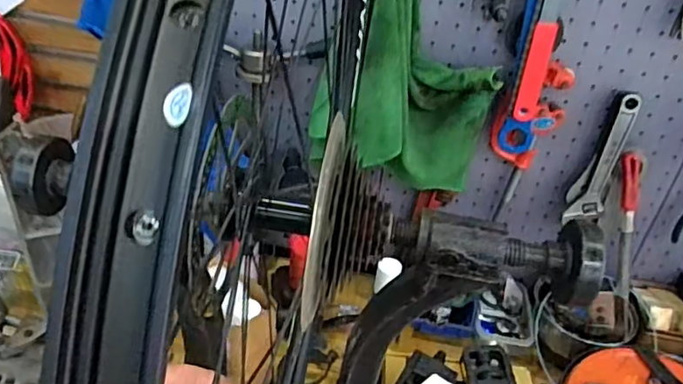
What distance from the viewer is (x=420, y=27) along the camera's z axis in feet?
2.719

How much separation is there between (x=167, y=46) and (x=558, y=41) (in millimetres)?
748

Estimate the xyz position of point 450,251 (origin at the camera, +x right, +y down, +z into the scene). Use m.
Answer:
(0.071, 0.038, 0.378)

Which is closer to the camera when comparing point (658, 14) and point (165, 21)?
point (165, 21)

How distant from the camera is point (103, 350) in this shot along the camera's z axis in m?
0.136

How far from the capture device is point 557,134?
0.888m

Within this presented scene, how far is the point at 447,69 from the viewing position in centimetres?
80.4

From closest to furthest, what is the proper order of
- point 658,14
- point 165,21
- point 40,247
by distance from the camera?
point 165,21
point 40,247
point 658,14

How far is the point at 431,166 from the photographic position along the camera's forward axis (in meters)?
0.867

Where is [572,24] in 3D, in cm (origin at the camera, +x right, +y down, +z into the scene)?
(31.9, -23.3, 79.3)

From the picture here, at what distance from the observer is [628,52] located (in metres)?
0.799

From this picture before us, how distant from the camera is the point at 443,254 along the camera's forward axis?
379mm

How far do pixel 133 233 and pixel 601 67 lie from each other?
2.697 feet

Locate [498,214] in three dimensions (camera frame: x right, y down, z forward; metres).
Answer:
(0.265, 0.037, 0.972)

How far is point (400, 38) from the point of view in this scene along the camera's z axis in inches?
30.41

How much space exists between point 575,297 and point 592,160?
1.846 ft

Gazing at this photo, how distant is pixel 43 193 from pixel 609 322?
2.730 feet

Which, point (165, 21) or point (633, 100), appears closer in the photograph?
point (165, 21)

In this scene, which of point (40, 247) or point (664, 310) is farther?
point (664, 310)

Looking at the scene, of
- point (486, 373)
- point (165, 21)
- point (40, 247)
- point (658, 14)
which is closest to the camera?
point (165, 21)

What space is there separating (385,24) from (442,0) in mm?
104

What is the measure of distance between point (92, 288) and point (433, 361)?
774 millimetres

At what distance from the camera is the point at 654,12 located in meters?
0.766
